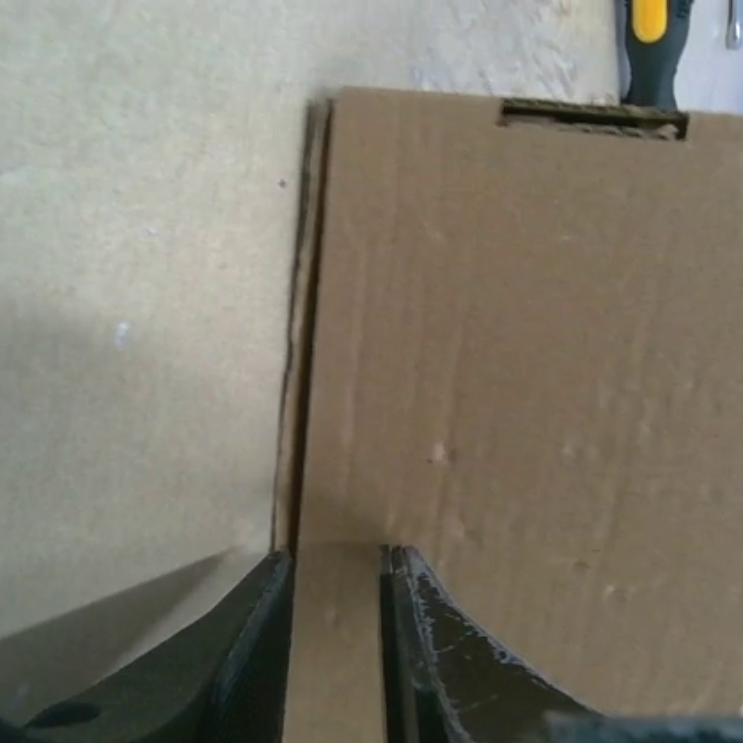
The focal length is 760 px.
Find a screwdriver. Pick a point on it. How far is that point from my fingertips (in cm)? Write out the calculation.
Where the fingertips would meet: pixel (344, 557), depth ≈ 14.8 cm
Screwdriver: pixel (642, 57), depth ≈ 28.1 cm
Ahead = object depth - fingertip depth = 28.1 - 14.8 = 13.3 cm
Right of the fingertips ≈ 10.3 cm
Down from the fingertips ≈ -16.4 cm
Straight-line distance = sqrt(ahead^2 + right^2 + down^2) = sqrt(13.3^2 + 10.3^2 + (-16.4)^2) = 23.5 cm
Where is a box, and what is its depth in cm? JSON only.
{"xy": [580, 284], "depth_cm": 12.6}
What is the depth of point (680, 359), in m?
0.123
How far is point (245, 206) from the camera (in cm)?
13.2
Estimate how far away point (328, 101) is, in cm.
14.3
